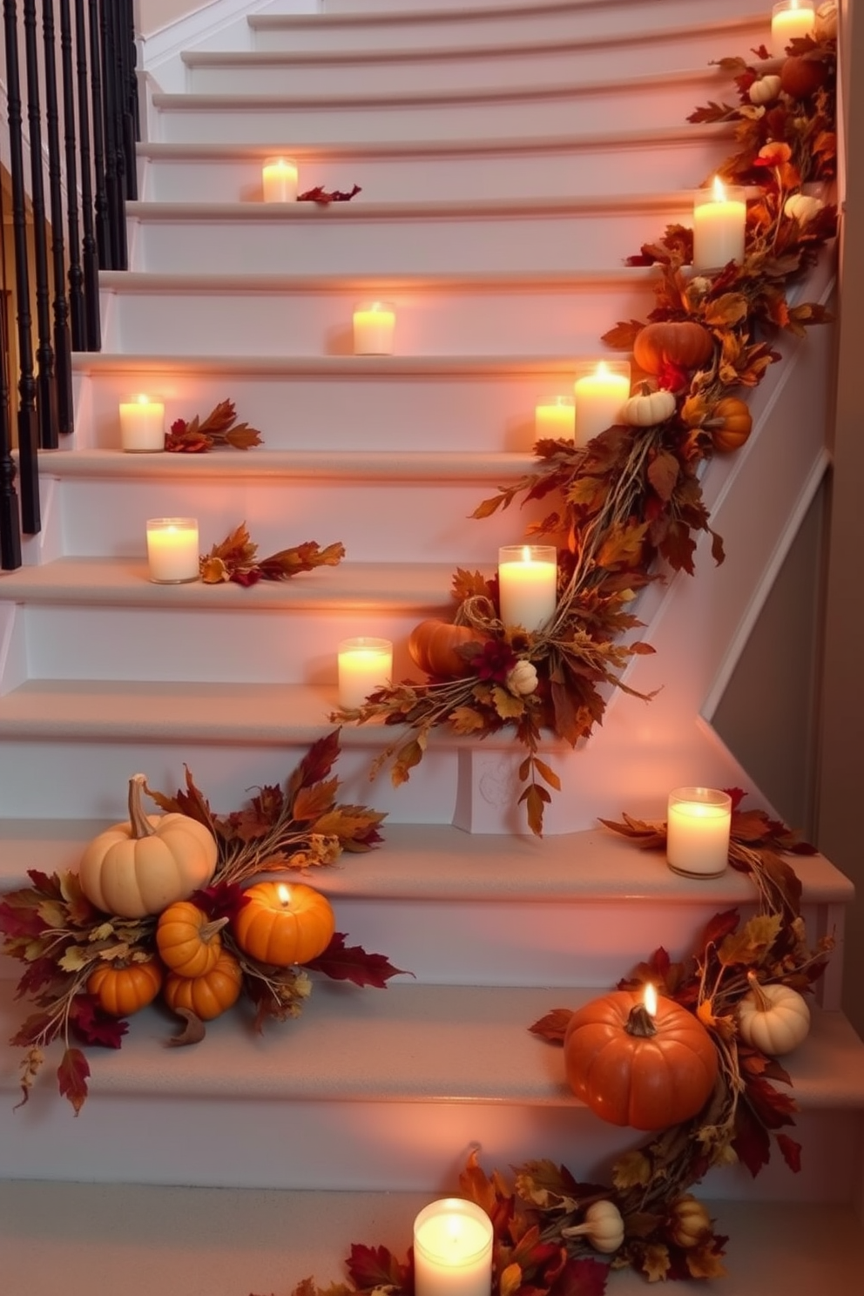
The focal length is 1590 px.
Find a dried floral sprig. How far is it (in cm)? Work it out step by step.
Position in the image: (262, 569)
Endpoints: (199, 564), (343, 556)
Size in the image = √((343 − 199)² + (564 − 556)²) = 144 px
Actual size ≈ 23.2 cm
Depth = focal length × actual size ÷ size in the image = 1590 × 23.2 ÷ 144 = 256.2 cm
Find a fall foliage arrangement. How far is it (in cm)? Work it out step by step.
Position in the image: (637, 454)
Endpoints: (398, 784), (832, 7)
Size in the image = √((832 − 398)² + (784 − 7)²) = 890 px
Actual size ≈ 134.4 cm
Depth = focal length × actual size ÷ size in the image = 1590 × 134.4 ÷ 890 = 240.1 cm
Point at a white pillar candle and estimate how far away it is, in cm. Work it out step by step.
Position in the image: (698, 831)
Endpoints: (697, 876), (699, 788)
Size in the image = √((699 − 697)² + (876 − 788)²) = 88 px
Actual size ≈ 12.3 cm
Depth = focal length × actual size ÷ size in the image = 1590 × 12.3 ÷ 88 = 222.2 cm
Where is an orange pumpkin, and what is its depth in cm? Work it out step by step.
Position in the image: (638, 1060)
Endpoints: (565, 1033), (712, 1088)
Size in the image = √((712 − 565)² + (1088 − 1033)²) = 157 px
Actual size ≈ 19.8 cm
Depth = focal length × actual size ÷ size in the image = 1590 × 19.8 ÷ 157 = 200.5 cm
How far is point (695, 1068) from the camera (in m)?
1.988
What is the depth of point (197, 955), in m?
2.102
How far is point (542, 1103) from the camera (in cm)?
206.1
